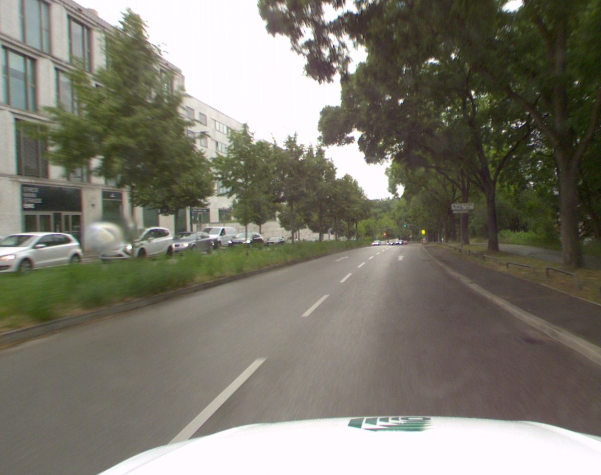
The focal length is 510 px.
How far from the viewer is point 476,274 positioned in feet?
48.3

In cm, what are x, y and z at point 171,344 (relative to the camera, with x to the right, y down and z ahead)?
(-167, 143, 734)

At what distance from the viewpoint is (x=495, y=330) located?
7.05 metres

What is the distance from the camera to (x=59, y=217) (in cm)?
3562

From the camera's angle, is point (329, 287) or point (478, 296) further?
point (329, 287)

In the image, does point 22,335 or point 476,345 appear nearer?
point 476,345

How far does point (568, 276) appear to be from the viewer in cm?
1061

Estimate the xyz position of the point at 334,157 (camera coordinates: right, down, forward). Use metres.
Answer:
(2.89, -6.04, 38.39)

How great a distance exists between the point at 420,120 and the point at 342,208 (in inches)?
840

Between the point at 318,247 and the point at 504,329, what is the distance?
26.4 meters

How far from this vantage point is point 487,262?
1763cm

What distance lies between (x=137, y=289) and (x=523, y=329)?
802cm

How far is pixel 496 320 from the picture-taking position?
7.93 metres

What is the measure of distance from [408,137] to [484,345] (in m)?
16.6

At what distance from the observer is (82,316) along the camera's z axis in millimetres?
9529

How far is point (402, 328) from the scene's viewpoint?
7637 mm

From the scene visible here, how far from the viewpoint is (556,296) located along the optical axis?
29.8ft

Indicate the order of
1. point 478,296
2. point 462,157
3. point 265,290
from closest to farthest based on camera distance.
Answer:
1. point 478,296
2. point 265,290
3. point 462,157

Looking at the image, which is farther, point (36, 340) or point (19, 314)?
point (19, 314)

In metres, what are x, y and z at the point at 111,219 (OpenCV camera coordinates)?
(-23.15, -2.32, 69.26)

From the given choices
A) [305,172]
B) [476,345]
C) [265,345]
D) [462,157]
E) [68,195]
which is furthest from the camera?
[68,195]

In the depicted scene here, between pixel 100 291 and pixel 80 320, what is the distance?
0.99 meters

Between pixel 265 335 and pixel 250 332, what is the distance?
1.32ft
